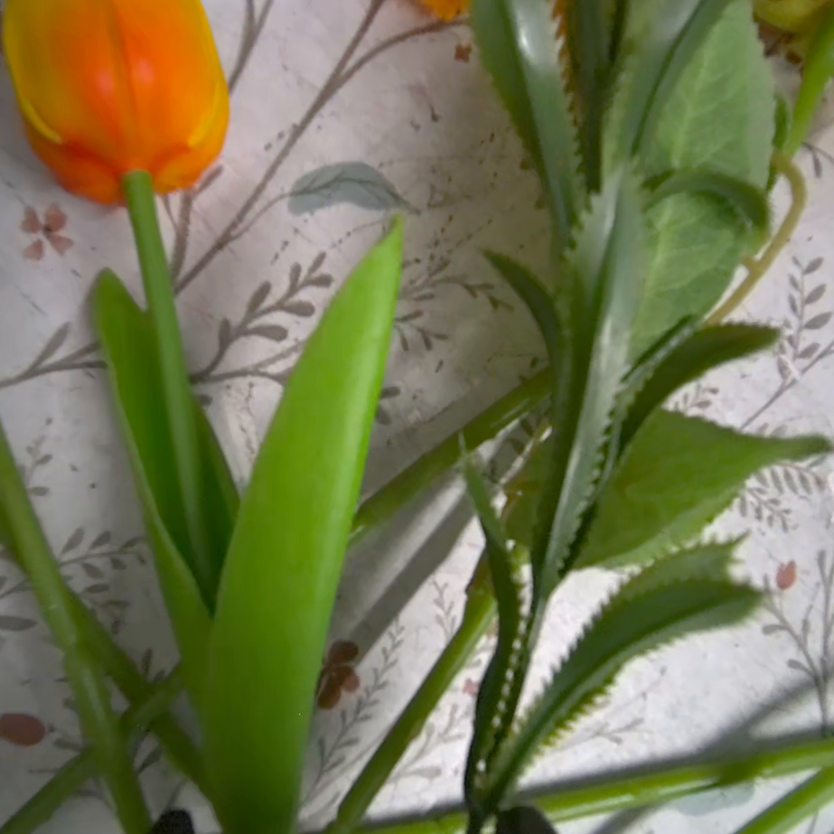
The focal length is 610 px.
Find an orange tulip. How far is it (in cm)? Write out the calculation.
Pixel: (117, 66)
Endpoints: (17, 95), (214, 42)
Size in pixels = √((214 − 17)² + (95 − 42)²) = 204 px
Real size ≈ 3.4 cm
Distance from the camera = focal length × real size ÷ size in pixels = 610 × 3.4 ÷ 204 = 10.2 cm
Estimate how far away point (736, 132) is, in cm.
9.7
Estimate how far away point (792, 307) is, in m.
0.142
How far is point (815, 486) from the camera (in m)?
0.144
